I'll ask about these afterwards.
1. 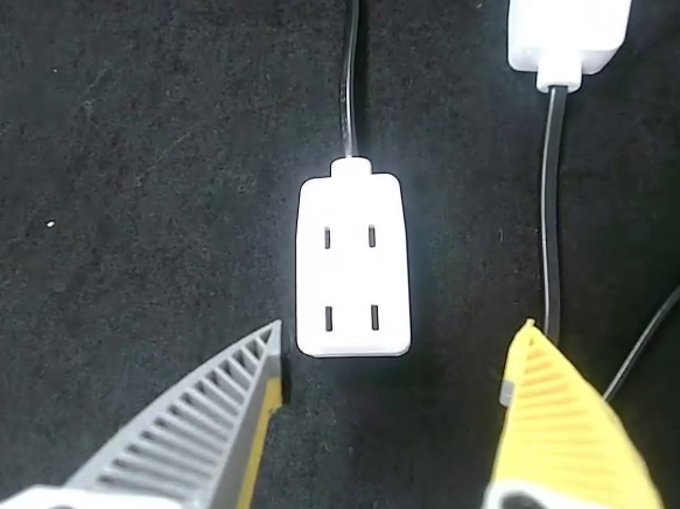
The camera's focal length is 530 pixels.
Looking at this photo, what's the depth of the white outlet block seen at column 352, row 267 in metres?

About 0.137 metres.

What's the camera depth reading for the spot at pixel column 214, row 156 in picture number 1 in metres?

Roughly 0.165 metres.

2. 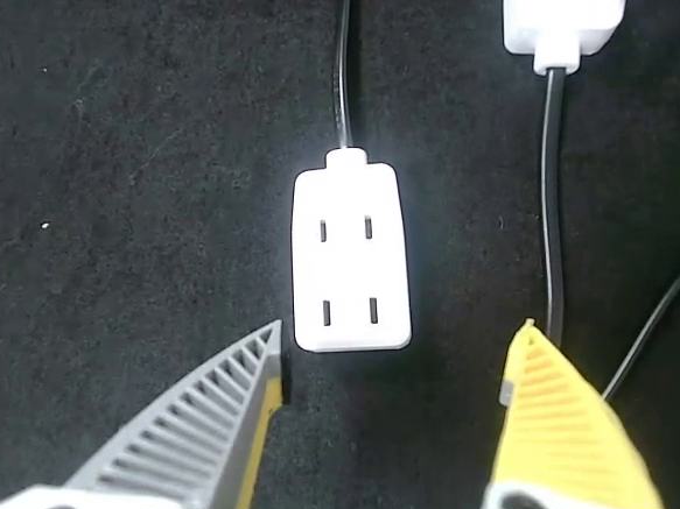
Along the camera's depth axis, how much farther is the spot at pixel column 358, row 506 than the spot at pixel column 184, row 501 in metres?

The spot at pixel column 358, row 506 is farther by 0.068 metres.

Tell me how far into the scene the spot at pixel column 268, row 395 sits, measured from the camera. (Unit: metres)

Roughly 0.110 metres from the viewpoint.

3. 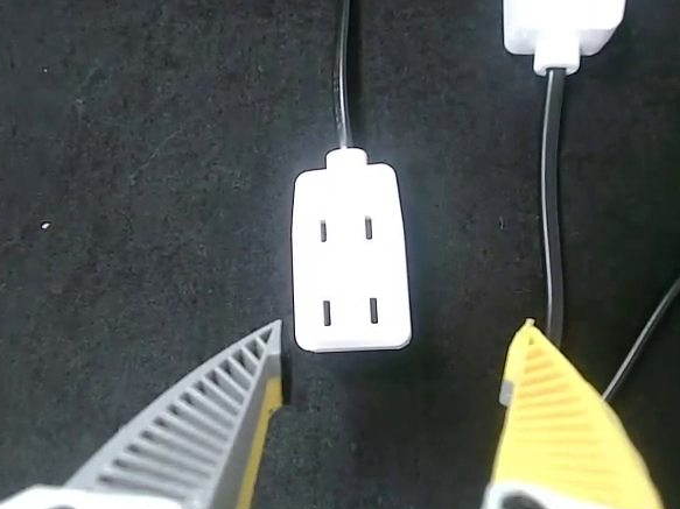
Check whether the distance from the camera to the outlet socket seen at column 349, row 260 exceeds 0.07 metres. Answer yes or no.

yes

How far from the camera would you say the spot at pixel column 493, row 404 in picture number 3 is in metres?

It's about 0.144 metres away.

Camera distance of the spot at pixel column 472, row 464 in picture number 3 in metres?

0.142 metres.

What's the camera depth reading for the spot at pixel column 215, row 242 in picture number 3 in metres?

About 0.157 metres from the camera.

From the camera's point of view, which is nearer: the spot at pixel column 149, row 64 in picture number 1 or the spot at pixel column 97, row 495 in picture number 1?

The closer one is the spot at pixel column 97, row 495 in picture number 1.

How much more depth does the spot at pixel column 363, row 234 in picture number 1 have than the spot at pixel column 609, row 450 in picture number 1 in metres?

Approximately 0.053 metres.

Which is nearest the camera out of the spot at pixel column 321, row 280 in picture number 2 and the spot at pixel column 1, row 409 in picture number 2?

The spot at pixel column 321, row 280 in picture number 2 is closer.

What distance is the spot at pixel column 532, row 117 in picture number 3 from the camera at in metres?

Somewhere near 0.155 metres.

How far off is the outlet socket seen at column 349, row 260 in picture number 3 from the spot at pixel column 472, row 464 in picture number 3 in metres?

My estimate is 0.063 metres.

